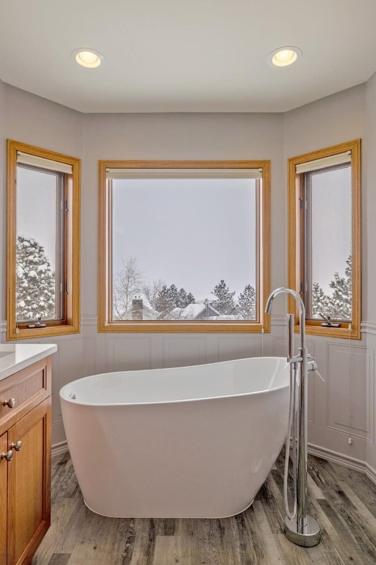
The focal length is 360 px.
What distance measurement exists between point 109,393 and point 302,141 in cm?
234

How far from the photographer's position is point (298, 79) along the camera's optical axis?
2.35m

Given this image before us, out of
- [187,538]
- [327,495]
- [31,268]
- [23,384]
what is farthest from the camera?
[31,268]

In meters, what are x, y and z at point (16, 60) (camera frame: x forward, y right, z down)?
(2.14, -1.03, -1.33)

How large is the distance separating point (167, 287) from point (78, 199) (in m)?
0.99

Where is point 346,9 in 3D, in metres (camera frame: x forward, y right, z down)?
(1.75, 0.77, -1.33)

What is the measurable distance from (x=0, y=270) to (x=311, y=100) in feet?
8.20

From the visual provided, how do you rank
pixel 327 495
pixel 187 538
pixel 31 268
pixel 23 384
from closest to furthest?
pixel 23 384
pixel 187 538
pixel 327 495
pixel 31 268

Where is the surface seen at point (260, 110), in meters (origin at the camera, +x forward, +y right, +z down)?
(2.75, 0.56, -1.32)

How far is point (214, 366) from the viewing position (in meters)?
2.67

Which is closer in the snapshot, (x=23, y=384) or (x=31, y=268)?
(x=23, y=384)

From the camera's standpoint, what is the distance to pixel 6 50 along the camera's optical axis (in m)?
2.05

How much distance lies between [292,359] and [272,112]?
2.01 meters

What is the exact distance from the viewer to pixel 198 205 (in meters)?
2.99

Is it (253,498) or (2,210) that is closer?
(253,498)

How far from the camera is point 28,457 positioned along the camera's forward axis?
143 cm

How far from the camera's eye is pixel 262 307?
114 inches

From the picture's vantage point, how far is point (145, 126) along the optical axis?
283cm

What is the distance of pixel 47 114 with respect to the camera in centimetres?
263

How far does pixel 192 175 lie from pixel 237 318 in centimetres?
122

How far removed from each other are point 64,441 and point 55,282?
47.7 inches

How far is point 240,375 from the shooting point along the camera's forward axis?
266cm

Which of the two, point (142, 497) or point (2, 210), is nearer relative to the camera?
point (142, 497)
